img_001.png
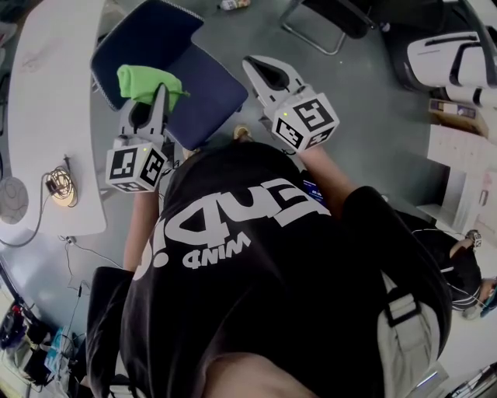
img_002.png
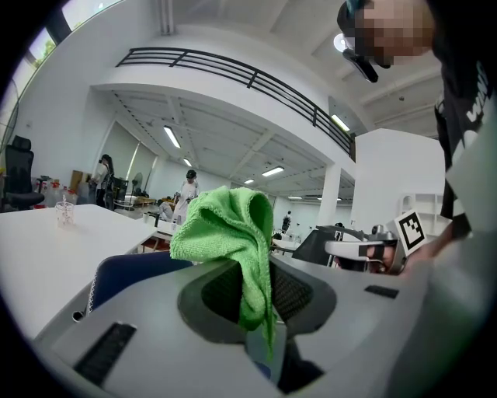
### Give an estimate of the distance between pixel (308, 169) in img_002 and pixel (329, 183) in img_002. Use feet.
roughly 4.7 ft

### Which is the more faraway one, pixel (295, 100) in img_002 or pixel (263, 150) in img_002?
It's pixel (263, 150) in img_002.

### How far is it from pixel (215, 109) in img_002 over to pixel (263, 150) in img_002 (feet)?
Straight line: 5.4 ft.

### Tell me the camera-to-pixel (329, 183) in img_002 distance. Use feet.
About 7.3 ft from the camera.

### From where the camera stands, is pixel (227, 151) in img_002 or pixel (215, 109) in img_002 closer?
Pixel (215, 109) in img_002 is closest.

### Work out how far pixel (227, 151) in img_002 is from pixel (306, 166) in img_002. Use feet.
That's roughly 8.5 ft.

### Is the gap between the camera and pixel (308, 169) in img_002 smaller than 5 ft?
No

